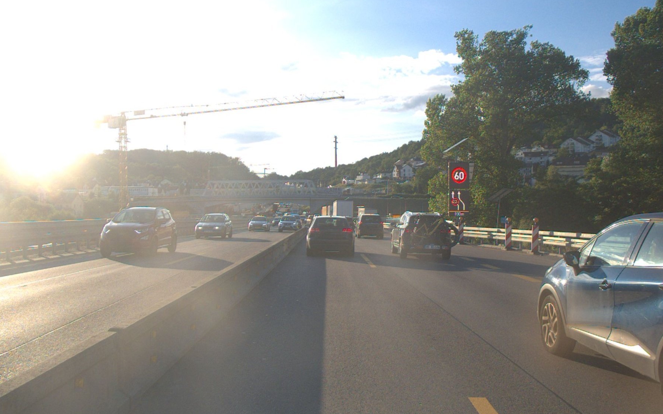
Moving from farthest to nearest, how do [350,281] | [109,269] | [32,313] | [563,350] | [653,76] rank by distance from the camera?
[653,76], [109,269], [350,281], [32,313], [563,350]

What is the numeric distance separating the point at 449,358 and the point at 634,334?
6.50 ft

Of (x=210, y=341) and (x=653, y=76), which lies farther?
(x=653, y=76)

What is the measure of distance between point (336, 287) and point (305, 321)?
3919 millimetres

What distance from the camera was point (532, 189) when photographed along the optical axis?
67568mm

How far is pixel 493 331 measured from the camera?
7.91 metres

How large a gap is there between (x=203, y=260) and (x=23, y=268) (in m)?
5.19

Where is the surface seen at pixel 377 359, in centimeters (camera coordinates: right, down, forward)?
(48, 154, 633)

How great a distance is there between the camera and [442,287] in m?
12.6

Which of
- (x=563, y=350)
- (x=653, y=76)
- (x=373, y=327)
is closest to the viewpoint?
(x=563, y=350)

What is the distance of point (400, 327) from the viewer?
8023mm

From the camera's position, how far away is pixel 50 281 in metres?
12.9

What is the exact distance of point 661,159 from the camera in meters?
62.3

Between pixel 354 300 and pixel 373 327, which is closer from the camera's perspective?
pixel 373 327

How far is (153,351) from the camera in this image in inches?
208

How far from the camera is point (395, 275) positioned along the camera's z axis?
14945 mm

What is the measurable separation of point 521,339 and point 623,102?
65075 millimetres

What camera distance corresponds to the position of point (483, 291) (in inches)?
479

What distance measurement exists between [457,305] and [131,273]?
8.45 meters

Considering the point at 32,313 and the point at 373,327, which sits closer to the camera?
the point at 373,327

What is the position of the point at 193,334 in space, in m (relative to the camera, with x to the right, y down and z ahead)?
(-1.54, 1.36, 6.73)

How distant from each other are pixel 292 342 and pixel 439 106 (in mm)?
72306

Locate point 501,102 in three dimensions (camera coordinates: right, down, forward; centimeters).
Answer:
(1926, -1123, 6735)
